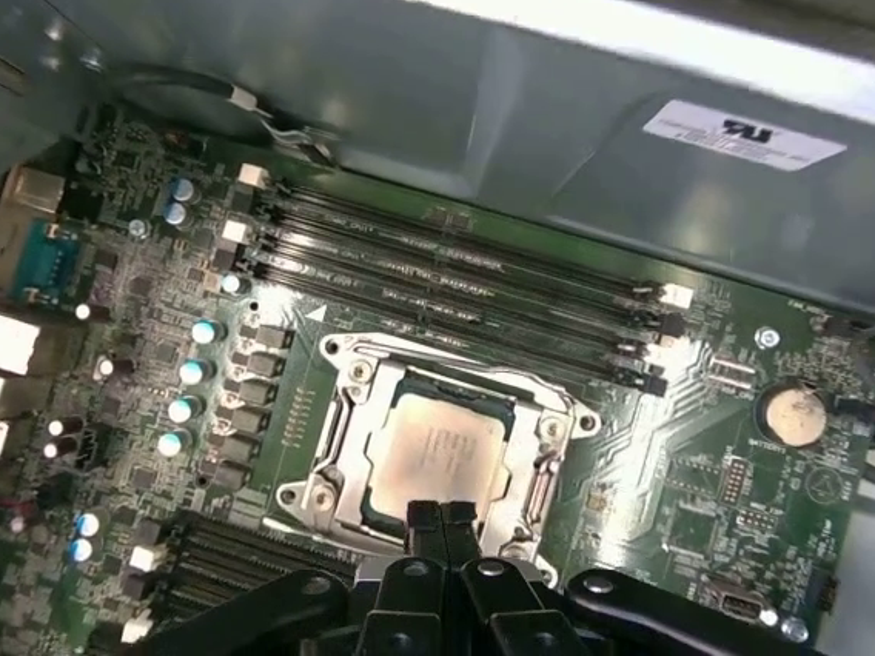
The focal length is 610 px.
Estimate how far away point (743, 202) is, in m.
0.140
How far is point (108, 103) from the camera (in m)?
0.228
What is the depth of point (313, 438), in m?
0.219
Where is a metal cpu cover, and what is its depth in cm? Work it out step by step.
Position in the image: (425, 424)
Opposite edges: (324, 429), (553, 490)
Size in the image = sqrt((553 - 324)^2 + (490 - 429)^2) = 237 px
Physical size ≈ 8.2 cm
Distance from the camera = focal length * physical size / size in the image = 610 * 8.2 / 237 = 21.1 cm
